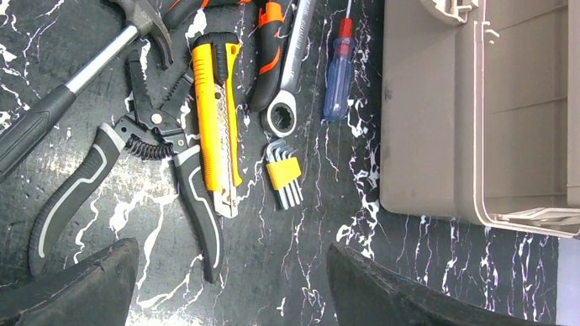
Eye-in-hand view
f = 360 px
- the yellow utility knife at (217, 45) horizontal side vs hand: Left
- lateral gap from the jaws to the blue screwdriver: 4 inches to the right
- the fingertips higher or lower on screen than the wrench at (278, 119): Lower
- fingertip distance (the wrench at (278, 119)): 8 inches
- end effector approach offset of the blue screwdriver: 9 inches
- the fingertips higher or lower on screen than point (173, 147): Lower
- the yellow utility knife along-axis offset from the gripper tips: 7 inches
